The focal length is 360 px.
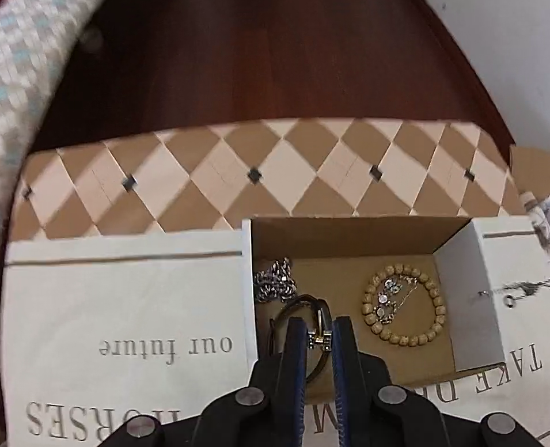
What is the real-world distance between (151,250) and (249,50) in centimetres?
100.1

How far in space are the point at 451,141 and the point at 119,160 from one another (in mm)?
372

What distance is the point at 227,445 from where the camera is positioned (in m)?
0.062

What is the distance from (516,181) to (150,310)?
2.519 ft

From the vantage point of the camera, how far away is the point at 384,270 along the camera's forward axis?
293 millimetres

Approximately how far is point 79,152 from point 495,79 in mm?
1225

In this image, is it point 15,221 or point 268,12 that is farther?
point 268,12

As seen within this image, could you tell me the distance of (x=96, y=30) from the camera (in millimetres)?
1054

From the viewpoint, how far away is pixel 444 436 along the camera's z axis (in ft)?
0.189

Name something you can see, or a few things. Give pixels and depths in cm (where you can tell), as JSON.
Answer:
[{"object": "crumpled silver chain", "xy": [276, 285]}, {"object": "cream cloth", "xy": [129, 298], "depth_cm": 27.0}, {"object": "open cardboard box", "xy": [478, 298], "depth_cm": 23.8}, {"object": "diamond-patterned worktop", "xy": [256, 166], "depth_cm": 33.5}, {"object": "small metal clasp", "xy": [319, 337]}, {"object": "wooden bead bracelet", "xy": [403, 313]}]

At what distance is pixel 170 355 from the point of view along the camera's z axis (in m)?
0.253

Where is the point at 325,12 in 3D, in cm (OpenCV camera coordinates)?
(18.4, -86.9, 125.7)

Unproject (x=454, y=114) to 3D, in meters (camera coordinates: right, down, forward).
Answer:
(0.607, -0.383, 1.061)

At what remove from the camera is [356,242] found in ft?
0.902

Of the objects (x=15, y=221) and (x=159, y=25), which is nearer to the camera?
(x=15, y=221)

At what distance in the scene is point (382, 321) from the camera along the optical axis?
0.275 m

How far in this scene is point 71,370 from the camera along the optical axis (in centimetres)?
23.8

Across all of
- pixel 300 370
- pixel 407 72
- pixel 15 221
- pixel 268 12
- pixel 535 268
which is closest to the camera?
pixel 300 370
